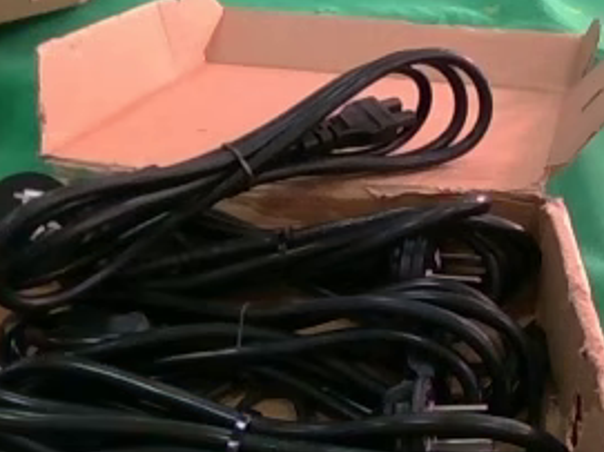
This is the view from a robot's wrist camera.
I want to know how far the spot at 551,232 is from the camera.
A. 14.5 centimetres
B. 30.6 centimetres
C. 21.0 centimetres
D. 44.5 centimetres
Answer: B. 30.6 centimetres
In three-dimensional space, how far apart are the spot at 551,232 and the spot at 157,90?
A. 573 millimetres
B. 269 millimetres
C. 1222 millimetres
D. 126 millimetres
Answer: B. 269 millimetres
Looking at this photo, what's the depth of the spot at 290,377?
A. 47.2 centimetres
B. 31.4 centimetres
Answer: B. 31.4 centimetres
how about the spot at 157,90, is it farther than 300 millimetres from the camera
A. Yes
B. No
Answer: A. Yes
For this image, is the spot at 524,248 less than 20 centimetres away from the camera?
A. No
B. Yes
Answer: A. No
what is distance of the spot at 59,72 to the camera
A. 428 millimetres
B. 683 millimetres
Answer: A. 428 millimetres
